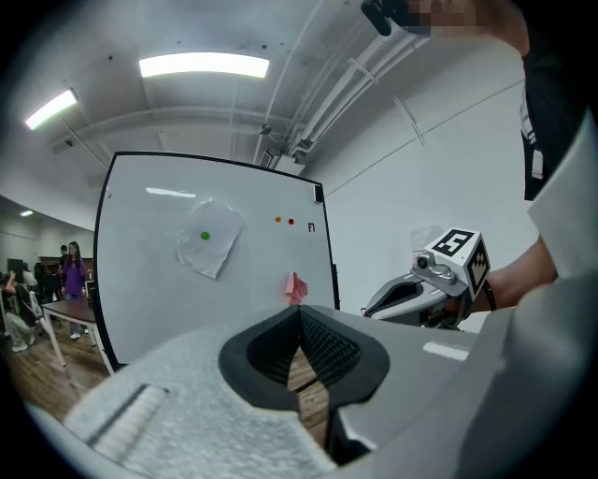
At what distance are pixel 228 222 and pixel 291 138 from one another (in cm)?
217.5

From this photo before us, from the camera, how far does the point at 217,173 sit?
0.59 metres

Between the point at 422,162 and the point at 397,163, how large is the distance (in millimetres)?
275

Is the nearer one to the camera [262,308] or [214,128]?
[262,308]

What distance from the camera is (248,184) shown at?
2.206ft

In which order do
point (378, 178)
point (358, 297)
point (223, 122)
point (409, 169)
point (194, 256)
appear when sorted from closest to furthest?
1. point (194, 256)
2. point (409, 169)
3. point (378, 178)
4. point (358, 297)
5. point (223, 122)

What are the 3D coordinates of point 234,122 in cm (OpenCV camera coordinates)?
(-110.6, -198.9, 190.9)

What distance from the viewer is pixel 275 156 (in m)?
2.51

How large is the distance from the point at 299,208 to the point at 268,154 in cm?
220.5

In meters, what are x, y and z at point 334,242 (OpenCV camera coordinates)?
(0.514, 0.080, 2.040)

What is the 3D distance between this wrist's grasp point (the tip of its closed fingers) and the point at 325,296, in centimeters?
82.1

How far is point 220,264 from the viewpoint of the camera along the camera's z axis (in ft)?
1.74

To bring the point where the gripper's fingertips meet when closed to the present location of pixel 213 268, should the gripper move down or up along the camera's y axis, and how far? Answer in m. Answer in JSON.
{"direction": "down", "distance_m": 0.074}

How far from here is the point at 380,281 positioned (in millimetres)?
1408

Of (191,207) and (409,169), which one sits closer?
(191,207)

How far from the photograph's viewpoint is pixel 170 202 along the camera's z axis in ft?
1.49

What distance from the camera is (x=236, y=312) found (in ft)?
1.78

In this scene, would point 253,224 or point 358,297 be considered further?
point 358,297

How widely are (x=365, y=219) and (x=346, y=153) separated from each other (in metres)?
1.03

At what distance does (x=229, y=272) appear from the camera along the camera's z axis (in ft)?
1.83

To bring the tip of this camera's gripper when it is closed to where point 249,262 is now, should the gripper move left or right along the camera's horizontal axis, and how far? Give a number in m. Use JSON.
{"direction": "left", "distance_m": 0.237}

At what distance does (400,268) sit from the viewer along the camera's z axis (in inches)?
48.33

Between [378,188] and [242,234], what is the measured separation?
1.54 meters

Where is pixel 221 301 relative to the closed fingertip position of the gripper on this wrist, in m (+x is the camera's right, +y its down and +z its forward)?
(-0.330, 0.215, 0.406)

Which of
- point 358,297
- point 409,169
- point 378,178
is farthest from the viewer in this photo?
point 358,297

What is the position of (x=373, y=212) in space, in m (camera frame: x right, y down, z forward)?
(0.863, -0.285, 1.521)

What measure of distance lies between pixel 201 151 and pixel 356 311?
3.93 meters
